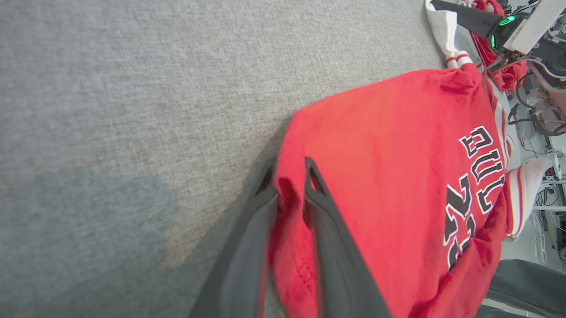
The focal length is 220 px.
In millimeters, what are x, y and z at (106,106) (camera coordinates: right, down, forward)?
(-59, -15, 70)

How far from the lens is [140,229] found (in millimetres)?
69

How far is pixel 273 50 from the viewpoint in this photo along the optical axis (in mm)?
109

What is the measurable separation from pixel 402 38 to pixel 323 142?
5.70 inches

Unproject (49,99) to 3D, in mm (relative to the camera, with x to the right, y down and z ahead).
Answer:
(-72, -16, 63)

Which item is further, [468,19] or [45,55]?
[468,19]

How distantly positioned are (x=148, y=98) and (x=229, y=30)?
4.9 centimetres

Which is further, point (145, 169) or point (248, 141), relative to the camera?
point (248, 141)

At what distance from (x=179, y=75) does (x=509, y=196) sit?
36.0 cm

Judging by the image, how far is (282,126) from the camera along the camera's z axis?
10.3 centimetres

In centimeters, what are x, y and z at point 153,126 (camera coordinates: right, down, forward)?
(-4.6, -0.9, 7.6)

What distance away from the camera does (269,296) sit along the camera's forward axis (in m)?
0.090

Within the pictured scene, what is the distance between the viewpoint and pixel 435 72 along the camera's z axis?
0.617 ft

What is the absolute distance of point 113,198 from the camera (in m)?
0.067

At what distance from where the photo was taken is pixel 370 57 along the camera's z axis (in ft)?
0.499

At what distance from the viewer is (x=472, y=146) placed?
0.217 m

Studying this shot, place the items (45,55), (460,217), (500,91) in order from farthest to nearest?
1. (500,91)
2. (460,217)
3. (45,55)

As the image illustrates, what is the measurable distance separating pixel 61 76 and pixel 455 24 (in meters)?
0.320

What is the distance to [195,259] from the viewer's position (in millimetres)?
76

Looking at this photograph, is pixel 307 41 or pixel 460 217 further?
pixel 460 217

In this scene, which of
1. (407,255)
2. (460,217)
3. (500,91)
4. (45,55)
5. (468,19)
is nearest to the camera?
(45,55)

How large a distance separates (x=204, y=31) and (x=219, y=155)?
0.181 feet

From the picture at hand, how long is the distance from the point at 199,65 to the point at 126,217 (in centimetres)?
6.3
